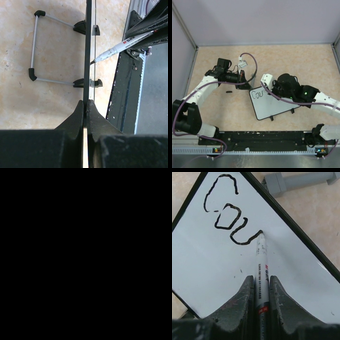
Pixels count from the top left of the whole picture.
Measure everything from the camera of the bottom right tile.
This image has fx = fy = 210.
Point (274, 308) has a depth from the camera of 3.3 in.
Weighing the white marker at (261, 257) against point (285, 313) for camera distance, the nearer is point (285, 313).
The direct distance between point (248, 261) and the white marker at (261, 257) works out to 2.2 in.
